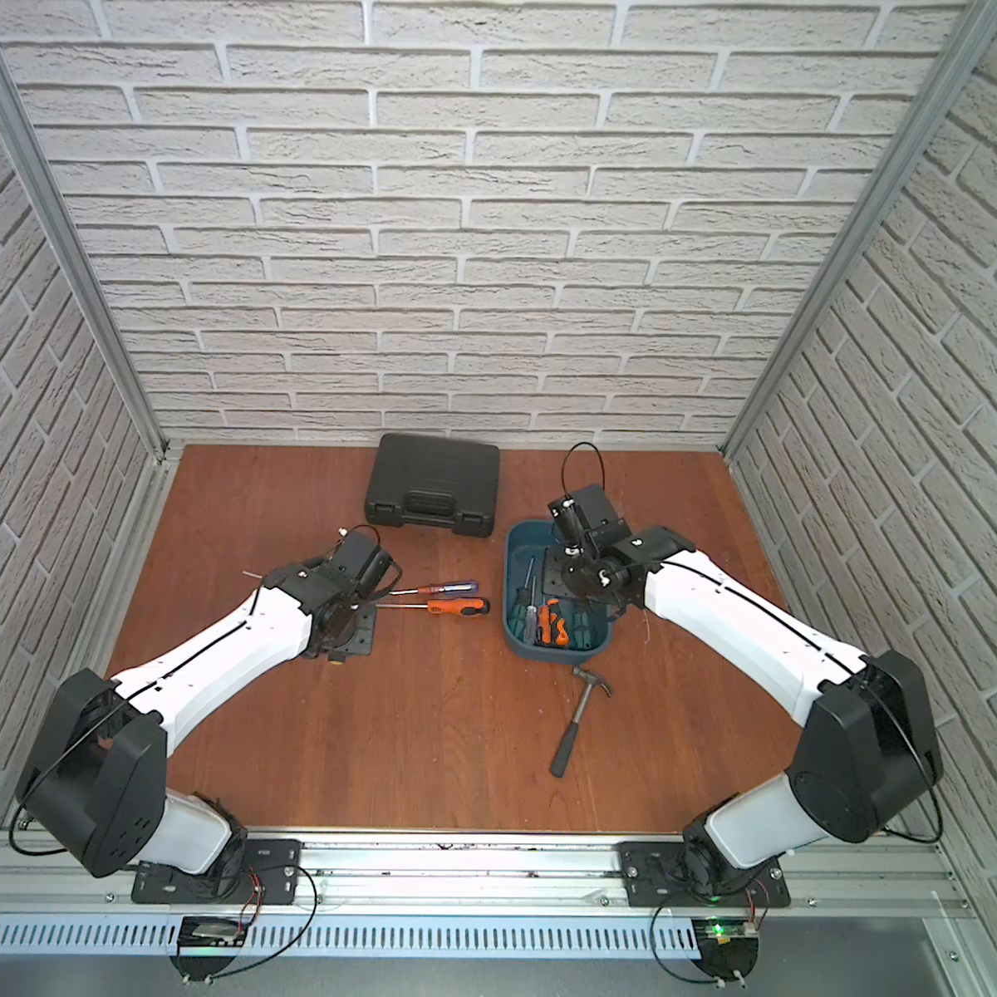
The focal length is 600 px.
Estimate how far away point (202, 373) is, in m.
1.135
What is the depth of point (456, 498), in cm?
107.3
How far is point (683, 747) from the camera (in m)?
0.860
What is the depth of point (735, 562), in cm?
106.3
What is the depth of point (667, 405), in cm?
119.5
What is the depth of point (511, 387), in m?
1.164
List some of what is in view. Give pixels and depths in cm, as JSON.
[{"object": "black plastic tool case", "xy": [402, 464], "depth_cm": 116.4}, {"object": "claw hammer black handle", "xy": [561, 761], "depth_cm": 84.4}]
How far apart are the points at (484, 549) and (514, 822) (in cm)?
43.9
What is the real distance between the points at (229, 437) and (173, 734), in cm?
88.8
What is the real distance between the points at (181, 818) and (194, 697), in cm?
16.3
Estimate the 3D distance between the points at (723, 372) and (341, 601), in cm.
90.4
